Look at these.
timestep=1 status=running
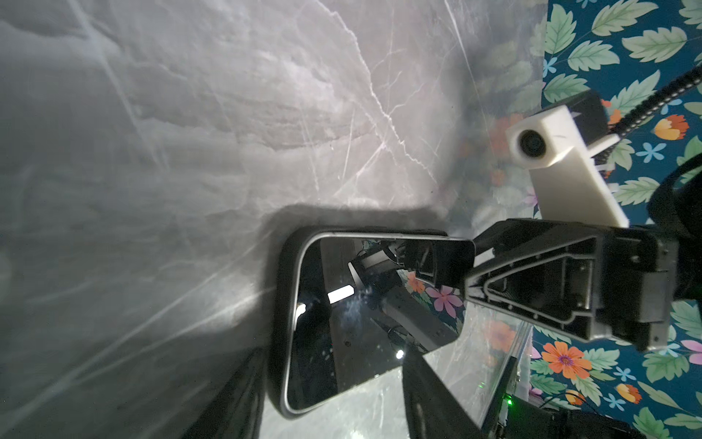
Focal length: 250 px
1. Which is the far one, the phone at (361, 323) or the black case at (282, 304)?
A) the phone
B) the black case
A)
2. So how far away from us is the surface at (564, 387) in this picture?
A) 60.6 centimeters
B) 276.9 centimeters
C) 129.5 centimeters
A)
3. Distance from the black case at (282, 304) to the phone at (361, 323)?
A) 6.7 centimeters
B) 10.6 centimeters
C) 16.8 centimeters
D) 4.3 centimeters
D)
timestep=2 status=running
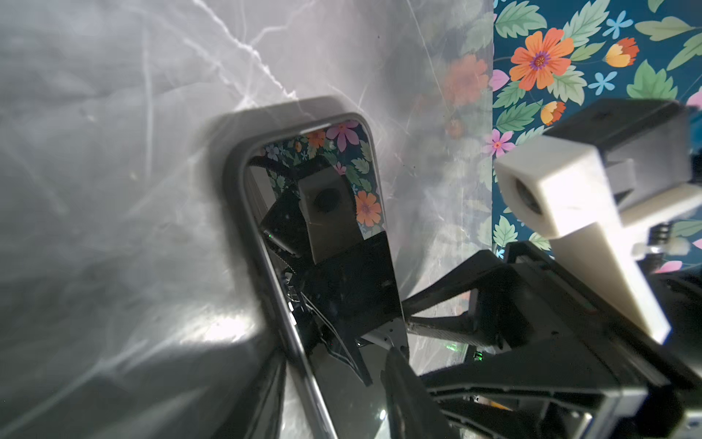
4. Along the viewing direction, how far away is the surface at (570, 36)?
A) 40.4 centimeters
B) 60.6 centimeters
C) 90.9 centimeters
A)
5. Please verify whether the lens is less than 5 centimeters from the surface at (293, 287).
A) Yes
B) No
B)
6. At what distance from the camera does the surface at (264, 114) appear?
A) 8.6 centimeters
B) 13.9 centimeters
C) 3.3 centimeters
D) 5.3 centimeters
A)
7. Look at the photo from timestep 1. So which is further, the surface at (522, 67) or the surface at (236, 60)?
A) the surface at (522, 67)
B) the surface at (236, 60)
A)
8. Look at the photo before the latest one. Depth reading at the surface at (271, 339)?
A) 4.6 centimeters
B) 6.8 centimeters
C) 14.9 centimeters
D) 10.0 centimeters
D)
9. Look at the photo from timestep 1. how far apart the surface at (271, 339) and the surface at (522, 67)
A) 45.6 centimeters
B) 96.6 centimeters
A)
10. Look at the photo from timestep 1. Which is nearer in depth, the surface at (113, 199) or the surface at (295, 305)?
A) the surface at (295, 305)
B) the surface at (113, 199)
B)
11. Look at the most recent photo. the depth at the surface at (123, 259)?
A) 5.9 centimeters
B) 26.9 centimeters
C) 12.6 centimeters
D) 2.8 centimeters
A)
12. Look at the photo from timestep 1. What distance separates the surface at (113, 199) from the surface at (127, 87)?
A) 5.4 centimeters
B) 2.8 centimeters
B)
